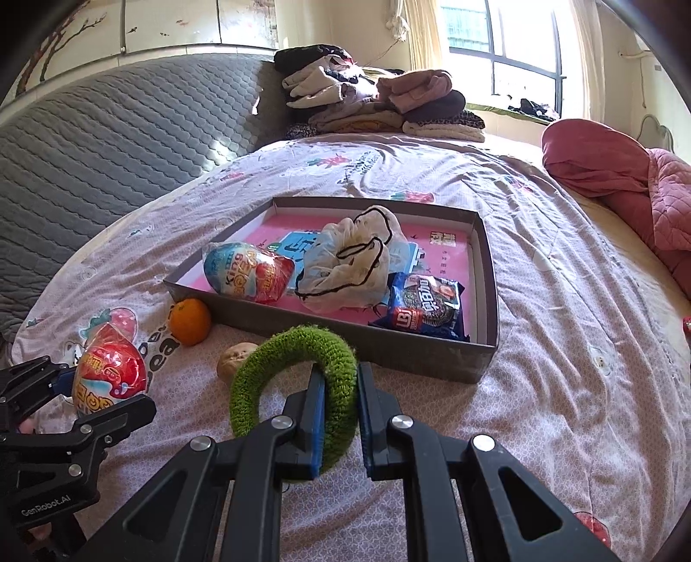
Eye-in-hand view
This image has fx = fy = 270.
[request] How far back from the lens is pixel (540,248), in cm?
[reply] Around 26.7 centimetres.
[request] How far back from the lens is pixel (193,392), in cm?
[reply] Around 16.5 centimetres.
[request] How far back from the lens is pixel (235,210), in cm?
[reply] Around 40.4 centimetres.
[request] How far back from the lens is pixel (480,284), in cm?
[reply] Around 21.7 centimetres.
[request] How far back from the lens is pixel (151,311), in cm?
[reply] Around 25.0 centimetres.
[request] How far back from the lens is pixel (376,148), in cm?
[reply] Around 68.3 centimetres.
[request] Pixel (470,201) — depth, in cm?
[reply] It's about 38.6 centimetres away.
